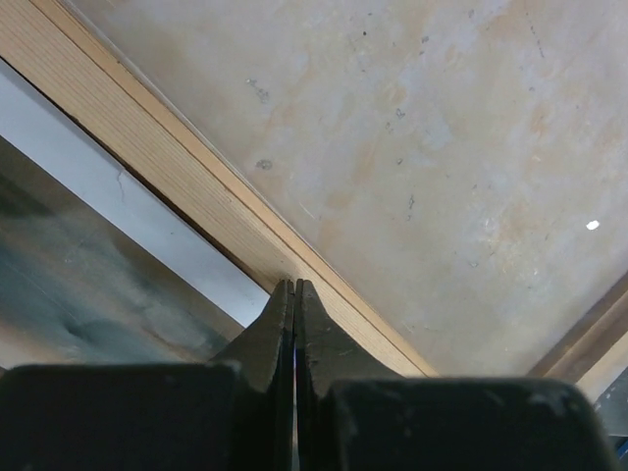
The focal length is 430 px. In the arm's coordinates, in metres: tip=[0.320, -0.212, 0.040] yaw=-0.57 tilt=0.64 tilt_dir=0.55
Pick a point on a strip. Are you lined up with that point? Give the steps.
Strip: pixel (70, 68)
Spot straight below the gripper: (280, 270)
Gap right in the image ≈ -0.065 m
Gap up in the image ≈ 0.072 m
Image right, in the arm's axes = (cos(yaw), sin(yaw)) = (cos(-0.57), sin(-0.57)) = (0.842, -0.540)
Image up, in the arm's axes = (-sin(yaw), cos(yaw)) = (0.540, 0.842)
Move = gap right × image right + gap up × image up = -0.065 × (0.842, -0.540) + 0.072 × (0.540, 0.842) = (-0.016, 0.096) m
Target = tip + move = (0.320, -0.212) + (-0.016, 0.096) = (0.304, -0.116) m
Distance to move = √((-0.016)² + 0.096²) = 0.097 m
Lined up (within 0.02 m)? 0.097 ≥ 0.02, so no
